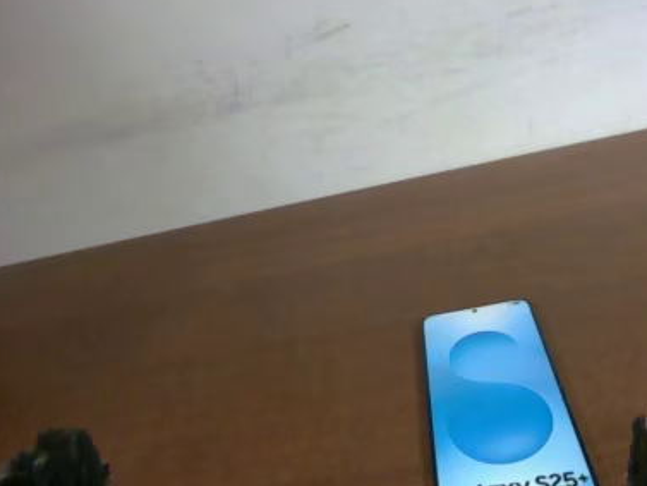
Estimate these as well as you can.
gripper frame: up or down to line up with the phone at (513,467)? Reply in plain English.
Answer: Shift down.
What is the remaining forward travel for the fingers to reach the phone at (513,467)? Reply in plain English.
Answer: I'd say 133 millimetres.
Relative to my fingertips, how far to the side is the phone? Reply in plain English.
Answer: Maybe 73 millimetres to the right.
